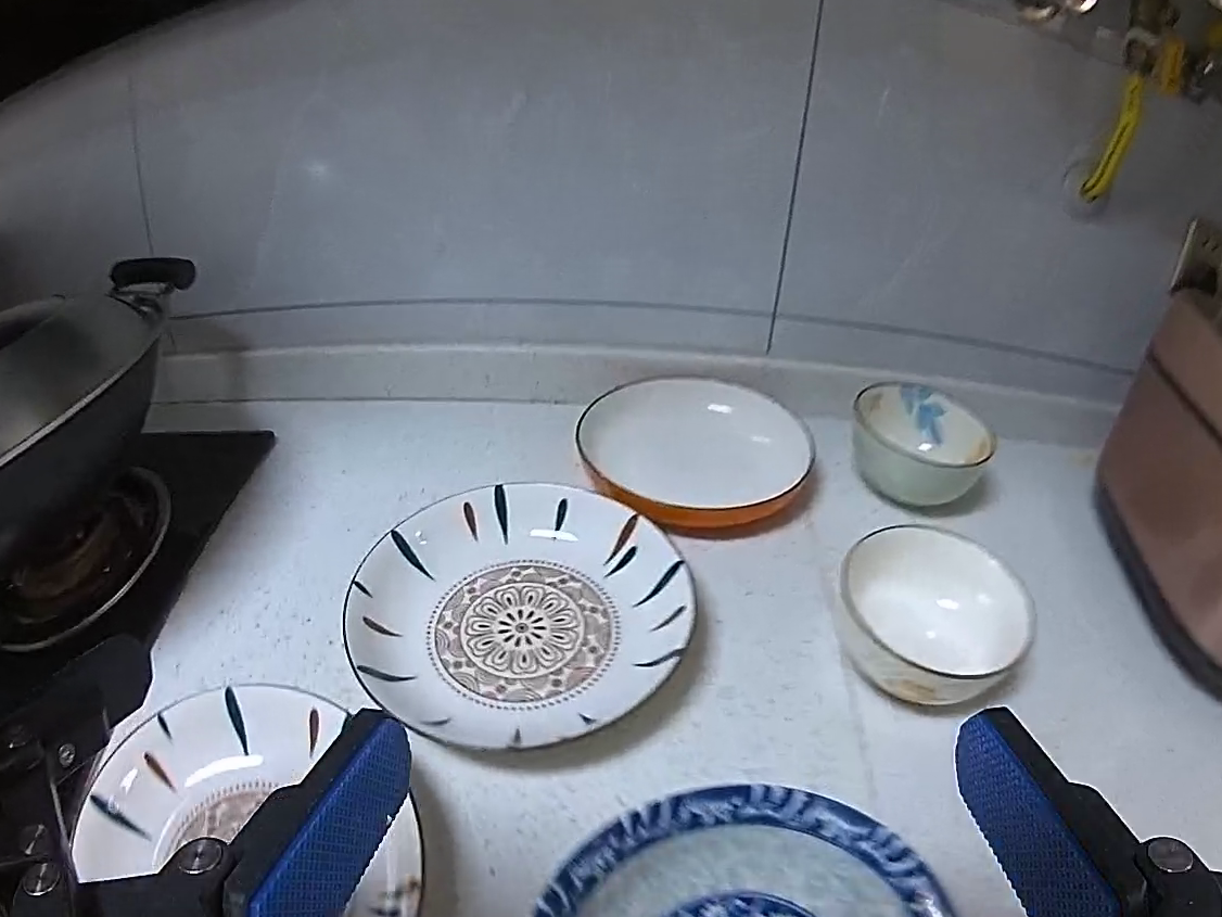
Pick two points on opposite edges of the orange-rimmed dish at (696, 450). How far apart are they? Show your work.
Physical size ≈ 17.6 cm
Edge pixels: (578, 455), (815, 455)
Size in the image = 815 − 578 = 237 px
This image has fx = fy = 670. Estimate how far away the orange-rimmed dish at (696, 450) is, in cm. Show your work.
Depth = focal length × physical size / size in the image = 670 × 17.6 / 237 = 49.8 cm
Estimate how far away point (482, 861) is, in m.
0.269
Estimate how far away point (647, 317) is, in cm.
55.9
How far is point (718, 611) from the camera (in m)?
0.399
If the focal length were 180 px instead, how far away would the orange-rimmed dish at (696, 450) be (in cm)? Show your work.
Depth = focal length × physical size / size in the image = 180 × 17.6 / 237 = 13.4 cm
